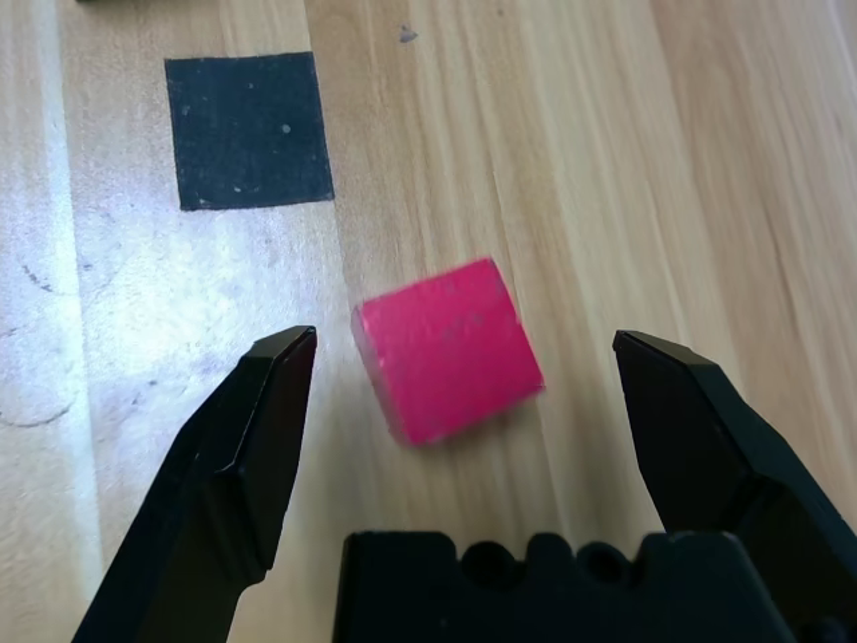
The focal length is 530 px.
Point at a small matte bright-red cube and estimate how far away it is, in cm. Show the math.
Location: (449, 348)
Opposite edges: (417, 281), (476, 425)
Apparent size = √((476 − 417)² + (425 − 281)²) = 156 px
Real size ≈ 4.0 cm
Distance from the camera = focal length × real size / apparent size = 530 × 4.0 / 156 = 13.6 cm
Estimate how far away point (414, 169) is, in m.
0.18
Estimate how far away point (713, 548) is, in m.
0.06
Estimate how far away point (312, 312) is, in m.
0.17
